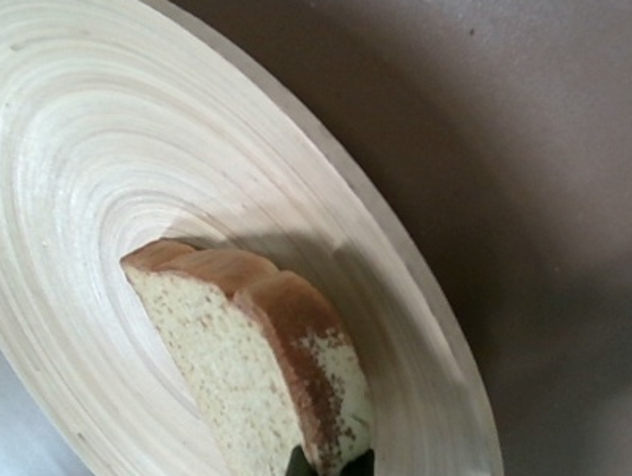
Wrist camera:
Tell which is farther away: the spot at (254,64) or the spot at (45,305).
=> spot at (45,305)
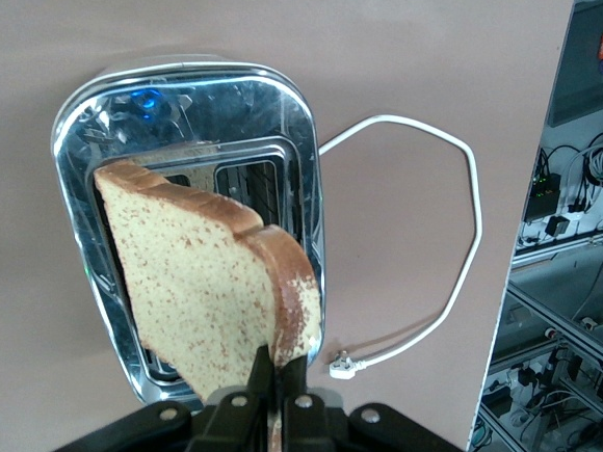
Tell which is farther away: the spot at (594,143) or the spot at (122,196).
=> spot at (594,143)
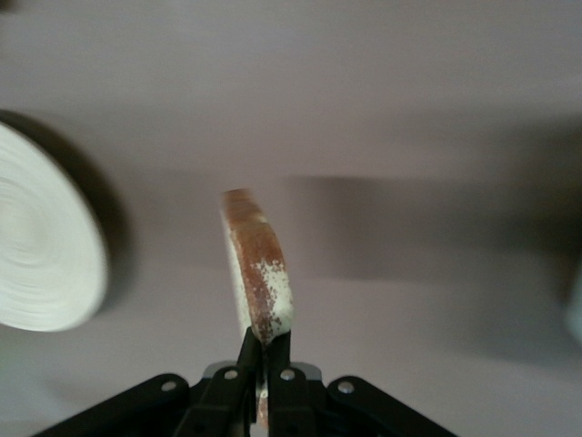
Tell which is farther away: the spot at (292,156) or the spot at (356,340).
=> spot at (356,340)
